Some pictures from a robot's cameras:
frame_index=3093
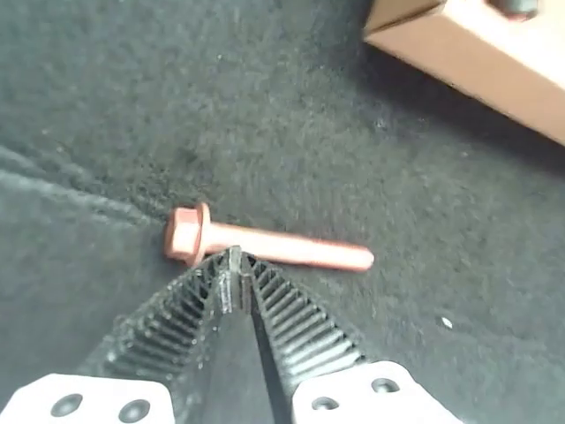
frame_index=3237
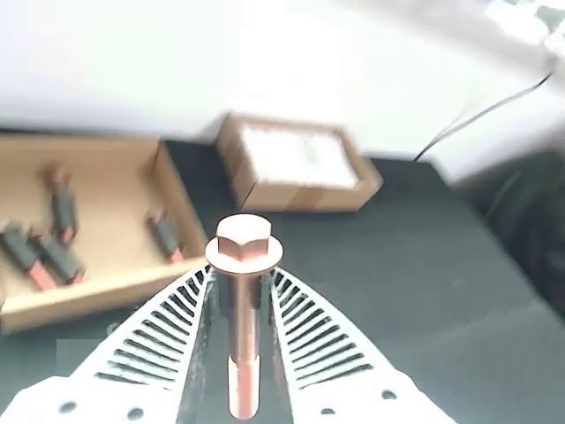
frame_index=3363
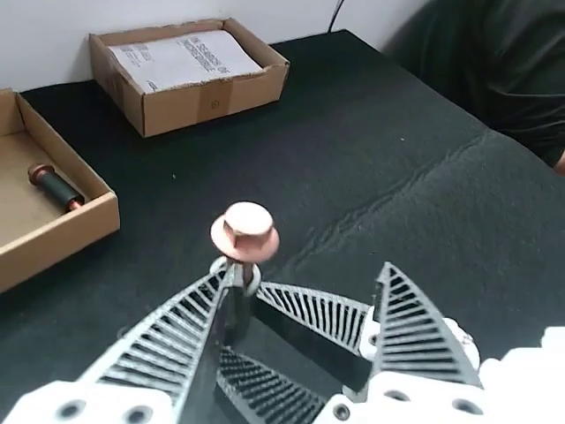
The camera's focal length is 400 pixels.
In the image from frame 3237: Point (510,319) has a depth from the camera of 562 millimetres.
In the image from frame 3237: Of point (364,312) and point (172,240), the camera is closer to point (172,240).
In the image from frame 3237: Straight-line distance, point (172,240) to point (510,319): 484 millimetres.
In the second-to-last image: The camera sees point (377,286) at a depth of 482 millimetres.
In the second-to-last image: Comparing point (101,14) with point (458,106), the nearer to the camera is point (101,14).
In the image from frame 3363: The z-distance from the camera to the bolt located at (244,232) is 115 millimetres.
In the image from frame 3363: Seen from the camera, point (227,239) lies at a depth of 119 millimetres.
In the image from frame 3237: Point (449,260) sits 584 millimetres from the camera.
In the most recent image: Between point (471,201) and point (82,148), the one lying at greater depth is point (471,201).
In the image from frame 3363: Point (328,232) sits 361 millimetres from the camera.
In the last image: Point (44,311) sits 251 millimetres from the camera.
